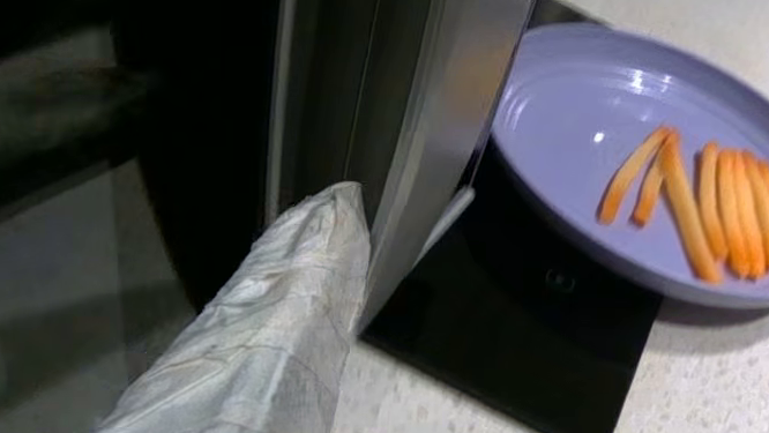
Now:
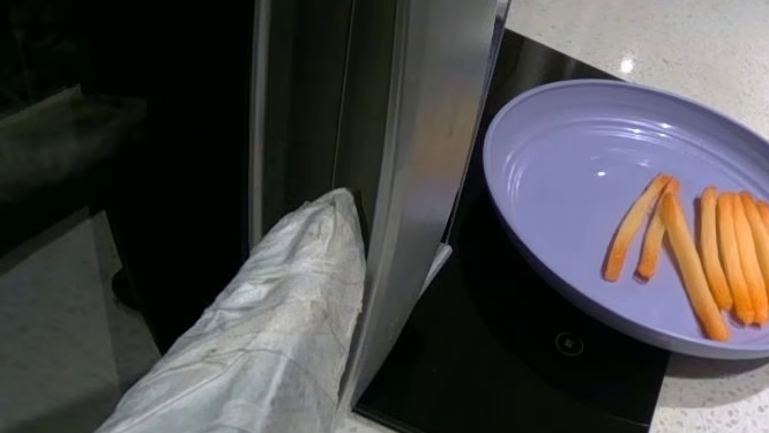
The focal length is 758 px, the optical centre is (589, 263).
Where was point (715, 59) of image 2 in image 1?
[723, 27]
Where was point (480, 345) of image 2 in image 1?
[468, 275]
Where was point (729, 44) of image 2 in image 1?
[738, 14]
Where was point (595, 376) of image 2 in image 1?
[584, 315]
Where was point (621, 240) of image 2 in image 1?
[618, 185]
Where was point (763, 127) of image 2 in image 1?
out of view
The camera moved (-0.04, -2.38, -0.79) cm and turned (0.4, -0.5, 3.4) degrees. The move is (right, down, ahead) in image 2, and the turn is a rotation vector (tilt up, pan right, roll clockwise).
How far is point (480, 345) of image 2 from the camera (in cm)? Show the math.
Same point in image 1: (468, 275)
Lens distortion: small
Corrected for the turn = (468, 275) rotated by (-0.4, 0.5, -3.4) degrees = (476, 287)
Parallax in y = 287 - 345 = -58 px
Pixels from centre = 287 - 263 = 24 px
Depth = (focal length * move down - pixels from centre * move ahead) / parallax = (758 * (-2.38) - 24 * (-0.79)) / (-58) = (-1804.04 - (-18.96)) / (-58) = -1785.08 / (-58) = 30.8 cm
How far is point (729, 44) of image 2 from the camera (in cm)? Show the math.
Same point in image 1: (738, 14)
Lens distortion: small
Corrected for the turn = (738, 14) rotated by (-0.4, 0.5, -3.4) degrees = (730, 11)
Parallax in y = 11 - 44 = -33 px
Pixels from centre = 11 - 263 = -252 px
Depth = (focal length * move down - pixels from centre * move ahead) / parallax = (758 * (-2.38) - (-252) * (-0.79)) / (-33) = (-1804.04 - 199.08) / (-33) = -2003.12 / (-33) = 60.7 cm
